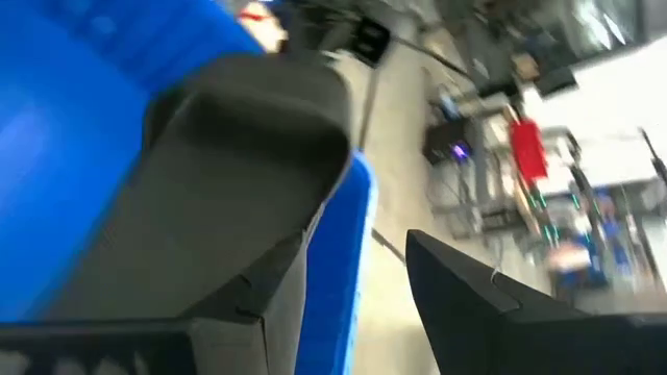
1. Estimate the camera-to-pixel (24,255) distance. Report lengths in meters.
Around 0.34m.
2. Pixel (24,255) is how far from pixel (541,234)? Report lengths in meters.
Around 3.83m.
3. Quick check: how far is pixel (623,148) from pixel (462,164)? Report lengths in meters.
Around 1.84m.
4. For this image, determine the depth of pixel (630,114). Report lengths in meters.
Around 3.78m.
